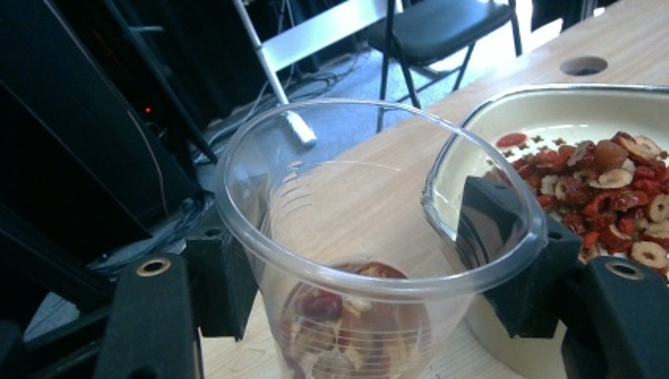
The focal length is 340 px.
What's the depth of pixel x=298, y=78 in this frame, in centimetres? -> The camera is 206.5 centimetres from pixel x=298, y=78.
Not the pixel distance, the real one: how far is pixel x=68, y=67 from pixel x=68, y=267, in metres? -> They're about 0.588 metres apart.
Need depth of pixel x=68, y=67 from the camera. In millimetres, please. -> Looks like 981 millimetres.
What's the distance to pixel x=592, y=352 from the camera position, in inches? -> Its depth is about 2.6 inches.
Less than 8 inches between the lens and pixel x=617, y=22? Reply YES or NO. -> NO
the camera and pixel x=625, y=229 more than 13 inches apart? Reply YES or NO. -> NO
